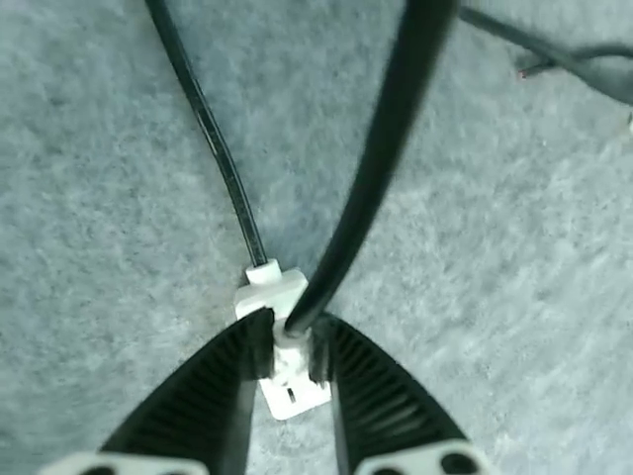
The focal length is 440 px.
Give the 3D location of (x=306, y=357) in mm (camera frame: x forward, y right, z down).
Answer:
(118, -5, 32)

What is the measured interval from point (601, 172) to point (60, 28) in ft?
0.65

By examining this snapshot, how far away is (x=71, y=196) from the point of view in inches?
5.55

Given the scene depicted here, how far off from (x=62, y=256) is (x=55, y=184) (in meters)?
0.02

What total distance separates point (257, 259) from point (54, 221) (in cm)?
6.5

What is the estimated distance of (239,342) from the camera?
0.11 m

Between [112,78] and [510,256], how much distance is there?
0.518 feet

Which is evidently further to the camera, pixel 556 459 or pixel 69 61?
pixel 556 459

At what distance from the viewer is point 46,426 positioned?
0.16m

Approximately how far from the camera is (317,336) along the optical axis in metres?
0.12

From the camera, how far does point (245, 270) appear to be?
0.16m

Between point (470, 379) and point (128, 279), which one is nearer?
point (128, 279)

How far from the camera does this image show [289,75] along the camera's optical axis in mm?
145

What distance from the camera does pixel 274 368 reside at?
12.0cm

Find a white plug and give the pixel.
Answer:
(293, 392)

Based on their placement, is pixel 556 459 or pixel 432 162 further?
pixel 556 459

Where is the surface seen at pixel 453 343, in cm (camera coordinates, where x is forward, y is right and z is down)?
(18.8, 5.4, 4.5)

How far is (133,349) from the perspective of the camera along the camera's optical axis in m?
0.16
